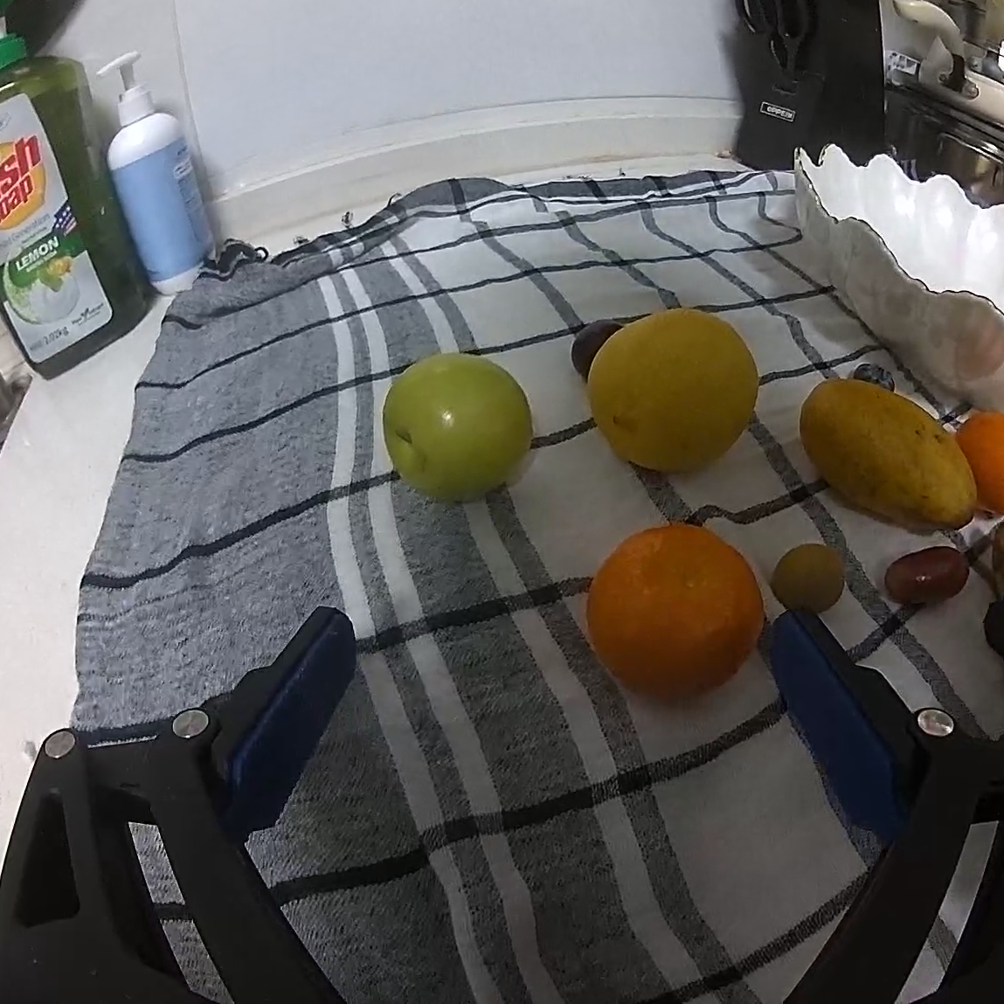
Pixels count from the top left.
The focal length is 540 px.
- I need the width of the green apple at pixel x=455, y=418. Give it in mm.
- 46 mm
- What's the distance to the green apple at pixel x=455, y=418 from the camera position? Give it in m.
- 0.156 m
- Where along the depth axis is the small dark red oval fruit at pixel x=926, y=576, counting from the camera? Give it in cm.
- 14.2 cm
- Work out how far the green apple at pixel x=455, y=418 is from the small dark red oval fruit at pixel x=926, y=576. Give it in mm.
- 157 mm
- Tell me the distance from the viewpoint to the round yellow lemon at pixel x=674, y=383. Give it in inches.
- 6.3 in
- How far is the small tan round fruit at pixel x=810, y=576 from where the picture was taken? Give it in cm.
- 14.4 cm
